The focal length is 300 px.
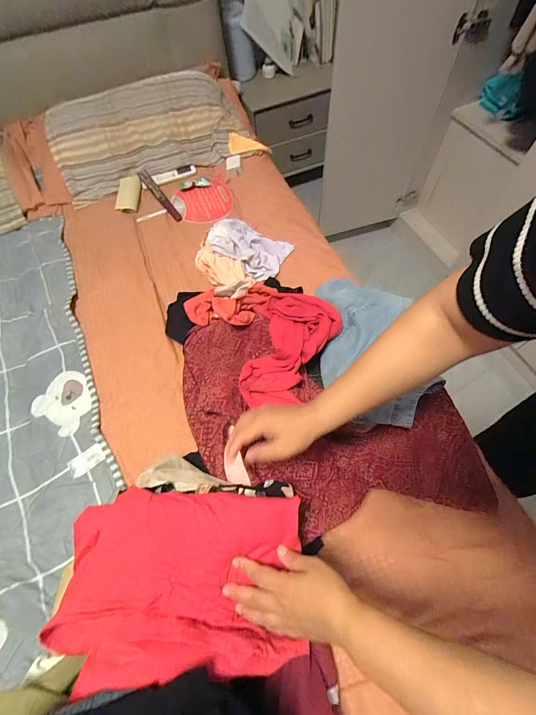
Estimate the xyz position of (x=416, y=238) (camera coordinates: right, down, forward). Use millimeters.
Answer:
(749, -602, 1531)

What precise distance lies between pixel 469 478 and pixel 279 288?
584mm

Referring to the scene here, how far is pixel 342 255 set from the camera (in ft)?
5.246

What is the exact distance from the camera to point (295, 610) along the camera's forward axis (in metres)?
0.332

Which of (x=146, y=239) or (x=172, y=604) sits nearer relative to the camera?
(x=172, y=604)

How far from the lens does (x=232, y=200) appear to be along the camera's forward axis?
1.041 m

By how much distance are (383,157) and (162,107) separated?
915 mm

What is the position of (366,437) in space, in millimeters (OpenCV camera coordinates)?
(195, 158, 598)

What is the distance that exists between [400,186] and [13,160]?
1.619m

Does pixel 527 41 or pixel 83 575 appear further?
pixel 527 41

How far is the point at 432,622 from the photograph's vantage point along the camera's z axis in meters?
0.498

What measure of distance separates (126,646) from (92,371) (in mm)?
576

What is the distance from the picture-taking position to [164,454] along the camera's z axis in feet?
2.111

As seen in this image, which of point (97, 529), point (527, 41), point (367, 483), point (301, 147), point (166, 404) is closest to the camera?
point (97, 529)

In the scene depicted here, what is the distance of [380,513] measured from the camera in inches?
22.63

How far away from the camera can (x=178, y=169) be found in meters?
1.124

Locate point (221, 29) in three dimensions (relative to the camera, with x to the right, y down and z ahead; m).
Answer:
(-0.197, -1.378, 1.274)

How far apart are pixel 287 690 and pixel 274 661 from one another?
0.416 ft

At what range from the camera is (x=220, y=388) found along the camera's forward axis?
1.819 ft

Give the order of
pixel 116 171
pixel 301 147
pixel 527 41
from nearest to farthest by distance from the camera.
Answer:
pixel 527 41 → pixel 116 171 → pixel 301 147

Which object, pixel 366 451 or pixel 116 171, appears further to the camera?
pixel 116 171

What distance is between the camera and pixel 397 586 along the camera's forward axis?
0.526 metres

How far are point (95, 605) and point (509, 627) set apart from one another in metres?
0.621
